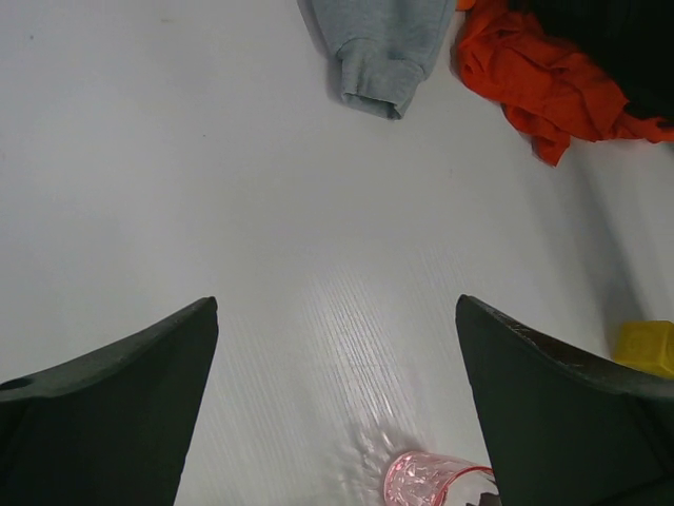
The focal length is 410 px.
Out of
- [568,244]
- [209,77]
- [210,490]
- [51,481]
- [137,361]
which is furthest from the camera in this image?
[568,244]

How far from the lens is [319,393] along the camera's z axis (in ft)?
1.167

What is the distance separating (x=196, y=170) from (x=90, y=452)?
12.23 inches

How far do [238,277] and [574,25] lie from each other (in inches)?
18.85

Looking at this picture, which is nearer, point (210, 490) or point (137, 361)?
point (137, 361)

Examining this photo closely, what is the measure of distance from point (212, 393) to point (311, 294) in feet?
0.377

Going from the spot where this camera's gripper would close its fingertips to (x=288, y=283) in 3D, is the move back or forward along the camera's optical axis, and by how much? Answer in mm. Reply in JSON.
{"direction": "forward", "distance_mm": 214}

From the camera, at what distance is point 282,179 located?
0.380 meters

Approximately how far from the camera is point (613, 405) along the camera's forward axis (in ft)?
0.208

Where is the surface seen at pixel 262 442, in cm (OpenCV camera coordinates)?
(-6.3, 15.1, 33.2)

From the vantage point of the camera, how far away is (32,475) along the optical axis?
0.207ft

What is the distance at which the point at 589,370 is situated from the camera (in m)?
0.080

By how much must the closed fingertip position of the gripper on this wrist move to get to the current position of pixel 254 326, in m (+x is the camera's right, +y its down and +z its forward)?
(-0.071, 0.041, 0.197)

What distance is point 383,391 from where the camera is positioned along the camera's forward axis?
14.83 inches

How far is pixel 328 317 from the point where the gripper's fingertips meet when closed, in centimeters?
22.5

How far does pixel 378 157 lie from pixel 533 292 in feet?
0.756

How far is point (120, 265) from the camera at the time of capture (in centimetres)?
31.9

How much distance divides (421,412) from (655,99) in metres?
0.477

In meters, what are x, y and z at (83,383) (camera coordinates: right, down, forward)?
(-0.047, 0.023, 0.075)

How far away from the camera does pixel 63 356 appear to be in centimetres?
29.5

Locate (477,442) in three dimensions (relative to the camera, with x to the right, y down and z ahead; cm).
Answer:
(13.4, 18.2, 40.1)

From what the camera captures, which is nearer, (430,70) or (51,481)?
(51,481)

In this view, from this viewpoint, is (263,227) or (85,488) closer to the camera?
(85,488)

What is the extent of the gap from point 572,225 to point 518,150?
0.114 metres

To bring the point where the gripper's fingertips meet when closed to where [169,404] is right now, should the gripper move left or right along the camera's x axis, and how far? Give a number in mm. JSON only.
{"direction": "left", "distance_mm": 43}

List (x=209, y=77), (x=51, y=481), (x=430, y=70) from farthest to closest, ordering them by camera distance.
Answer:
(x=430, y=70) → (x=209, y=77) → (x=51, y=481)

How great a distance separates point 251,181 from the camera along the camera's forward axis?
0.369 metres
